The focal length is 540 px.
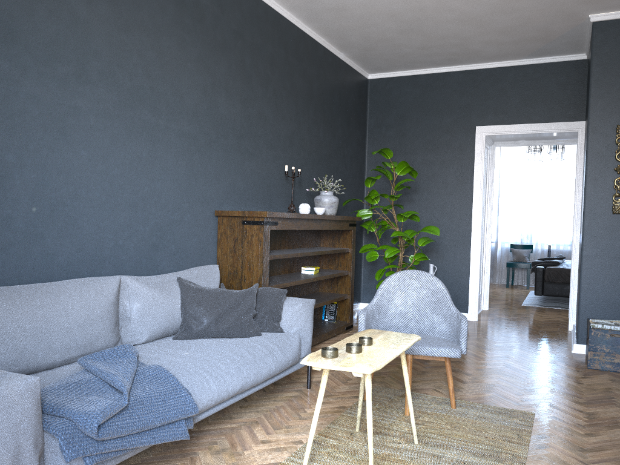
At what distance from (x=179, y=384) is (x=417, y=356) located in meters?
1.57

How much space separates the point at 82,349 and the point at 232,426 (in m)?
0.90

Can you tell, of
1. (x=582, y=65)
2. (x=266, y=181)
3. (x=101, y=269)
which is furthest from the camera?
(x=582, y=65)

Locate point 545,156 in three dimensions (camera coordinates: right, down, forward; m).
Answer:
(4.43, -1.59, 10.10)

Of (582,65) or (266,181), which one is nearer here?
(266,181)

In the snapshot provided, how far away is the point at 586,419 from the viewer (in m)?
3.15

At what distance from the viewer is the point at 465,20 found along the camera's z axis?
493 centimetres

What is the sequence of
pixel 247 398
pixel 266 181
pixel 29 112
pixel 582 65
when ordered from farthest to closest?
pixel 582 65, pixel 266 181, pixel 247 398, pixel 29 112

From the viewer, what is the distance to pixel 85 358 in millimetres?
2246

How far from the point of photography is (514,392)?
363cm

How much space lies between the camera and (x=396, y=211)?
6.73 meters

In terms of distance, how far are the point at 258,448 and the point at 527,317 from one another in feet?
16.5

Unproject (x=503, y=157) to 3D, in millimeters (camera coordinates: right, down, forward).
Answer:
(3770, -1636, 10464)

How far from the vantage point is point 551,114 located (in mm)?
5939

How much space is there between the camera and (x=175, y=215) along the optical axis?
3629mm

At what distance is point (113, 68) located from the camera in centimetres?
309

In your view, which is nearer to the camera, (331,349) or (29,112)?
(331,349)

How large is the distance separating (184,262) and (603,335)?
328cm

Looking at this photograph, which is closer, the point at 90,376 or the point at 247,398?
the point at 90,376

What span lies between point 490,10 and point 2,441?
4.76 metres

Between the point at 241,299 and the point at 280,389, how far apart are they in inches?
30.1

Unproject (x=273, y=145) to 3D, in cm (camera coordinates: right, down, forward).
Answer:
(-32, -85, 477)

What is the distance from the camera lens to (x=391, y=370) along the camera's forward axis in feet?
13.3
